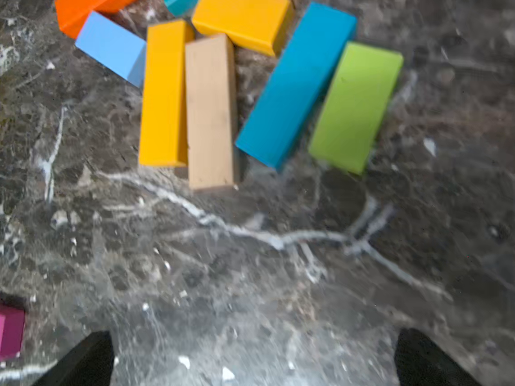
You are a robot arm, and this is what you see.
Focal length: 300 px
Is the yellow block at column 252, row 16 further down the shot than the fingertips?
No.
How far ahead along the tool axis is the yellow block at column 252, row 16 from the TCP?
14.3 centimetres.
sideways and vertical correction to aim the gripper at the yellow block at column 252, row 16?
0.0 centimetres to the right and 8.4 centimetres up in the gripper's own frame.
